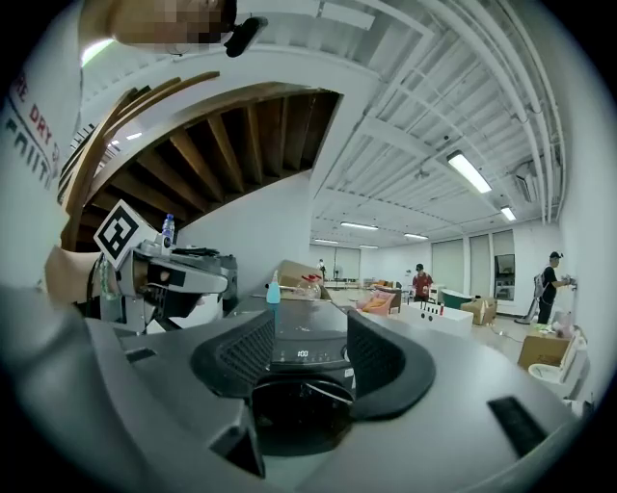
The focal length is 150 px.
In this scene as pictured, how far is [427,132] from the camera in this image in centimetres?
113.8

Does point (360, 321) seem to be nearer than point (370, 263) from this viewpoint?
Yes

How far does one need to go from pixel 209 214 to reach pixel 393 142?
2.33 metres

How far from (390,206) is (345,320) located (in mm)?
3288

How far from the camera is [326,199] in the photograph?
3.30 metres

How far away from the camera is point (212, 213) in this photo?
169.4cm

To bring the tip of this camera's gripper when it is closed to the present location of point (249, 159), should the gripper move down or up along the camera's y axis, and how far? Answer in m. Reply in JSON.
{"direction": "up", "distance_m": 0.917}

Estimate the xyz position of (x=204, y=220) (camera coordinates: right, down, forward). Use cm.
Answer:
(-135.4, -27.5, 166.7)

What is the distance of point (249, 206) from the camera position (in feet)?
6.04

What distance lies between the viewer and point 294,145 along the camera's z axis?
1.48 meters

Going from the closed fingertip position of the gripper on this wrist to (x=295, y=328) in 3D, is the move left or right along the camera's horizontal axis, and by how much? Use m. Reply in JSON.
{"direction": "left", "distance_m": 0.045}

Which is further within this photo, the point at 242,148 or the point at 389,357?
the point at 242,148

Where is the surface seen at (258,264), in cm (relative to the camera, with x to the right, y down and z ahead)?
(-65.9, 29.4, 186.3)

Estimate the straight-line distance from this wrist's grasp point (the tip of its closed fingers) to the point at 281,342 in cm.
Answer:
43.5

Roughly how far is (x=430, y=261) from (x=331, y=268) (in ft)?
12.54

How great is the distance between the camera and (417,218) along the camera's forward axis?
349.2cm

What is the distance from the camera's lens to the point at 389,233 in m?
4.61

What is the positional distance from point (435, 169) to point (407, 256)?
4003mm

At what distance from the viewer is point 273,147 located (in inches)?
53.05

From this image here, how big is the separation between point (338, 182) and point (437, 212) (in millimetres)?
2783

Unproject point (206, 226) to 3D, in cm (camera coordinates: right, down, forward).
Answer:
(-132.6, -20.0, 167.7)

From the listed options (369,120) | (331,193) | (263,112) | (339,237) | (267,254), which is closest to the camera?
(263,112)

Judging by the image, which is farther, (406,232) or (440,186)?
(406,232)

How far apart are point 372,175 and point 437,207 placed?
2.09 m

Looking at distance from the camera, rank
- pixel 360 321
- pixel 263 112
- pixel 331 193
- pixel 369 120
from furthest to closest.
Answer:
pixel 331 193, pixel 369 120, pixel 263 112, pixel 360 321

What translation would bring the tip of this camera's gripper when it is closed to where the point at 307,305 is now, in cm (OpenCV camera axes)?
(-0.4, 33.6, 74.4)

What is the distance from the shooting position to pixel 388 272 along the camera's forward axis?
200.53 inches
